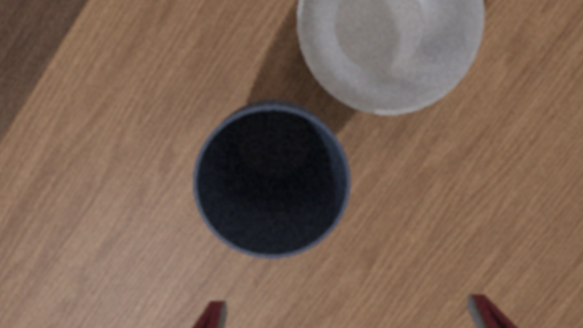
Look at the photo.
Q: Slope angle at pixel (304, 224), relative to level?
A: approximately 88°
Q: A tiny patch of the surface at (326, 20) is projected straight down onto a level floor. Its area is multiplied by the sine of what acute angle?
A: approximately 52°
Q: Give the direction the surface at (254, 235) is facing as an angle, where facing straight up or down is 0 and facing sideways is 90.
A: approximately 89°
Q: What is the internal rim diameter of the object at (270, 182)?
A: approximately 74 mm
